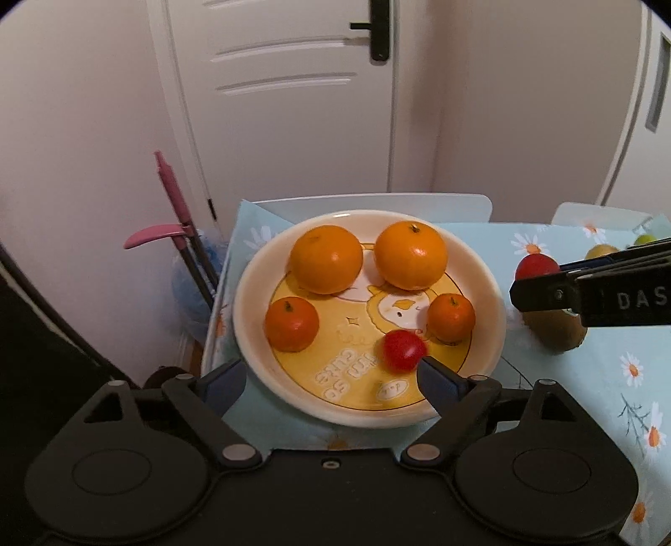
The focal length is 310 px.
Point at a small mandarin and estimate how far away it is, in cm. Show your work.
Pixel: (292, 324)
Opposite edges: (264, 322), (319, 327)
Size in pixels = sqrt((319 - 264)^2 + (327 - 322)^2) = 55 px
True size: about 3.9 cm
Depth = focal length * true size / size in pixels = 310 * 3.9 / 55 = 22.0 cm
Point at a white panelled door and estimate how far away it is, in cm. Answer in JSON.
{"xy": [294, 97], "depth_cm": 96.5}
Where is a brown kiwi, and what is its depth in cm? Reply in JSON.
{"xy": [554, 332], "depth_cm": 20.7}
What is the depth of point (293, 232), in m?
0.279
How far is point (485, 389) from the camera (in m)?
0.089
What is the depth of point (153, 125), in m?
0.833
